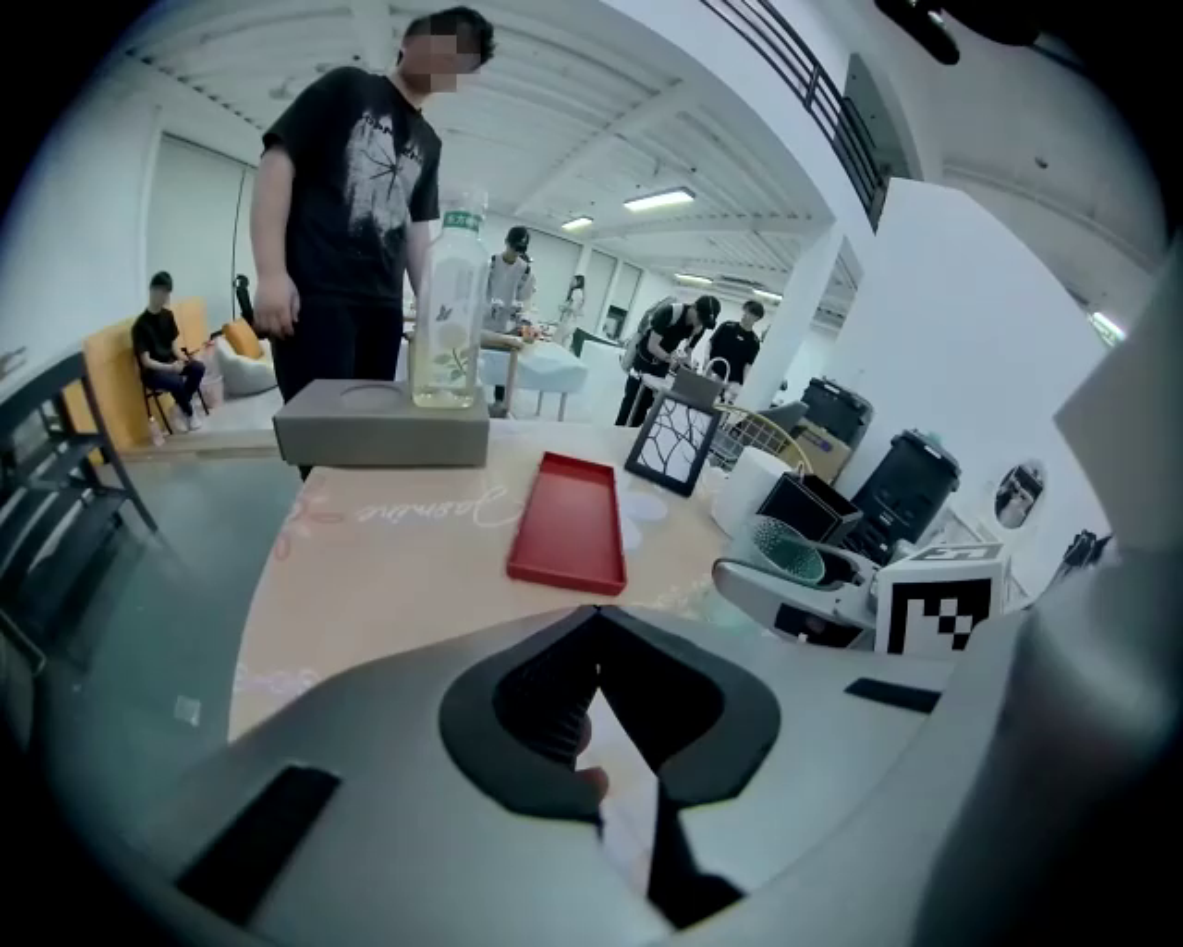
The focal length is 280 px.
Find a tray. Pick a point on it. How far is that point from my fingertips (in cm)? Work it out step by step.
Where the fingertips would meet: pixel (612, 599), depth ≈ 11.0 cm
Tray: pixel (568, 531), depth ≈ 28.1 cm
Forward = object depth - fingertip depth = 28.1 - 11.0 = 17.1 cm
Right of the fingertips ≈ -3.4 cm
Down from the fingertips ≈ 0.8 cm
Distance = √(forward² + right² + down²) = √(17.1² + (-3.4)² + 0.8²) = 17.5 cm
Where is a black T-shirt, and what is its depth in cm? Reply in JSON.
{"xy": [732, 343], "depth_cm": 236.7}
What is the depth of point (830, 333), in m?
3.121
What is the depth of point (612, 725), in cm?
14.3
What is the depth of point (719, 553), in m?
0.317
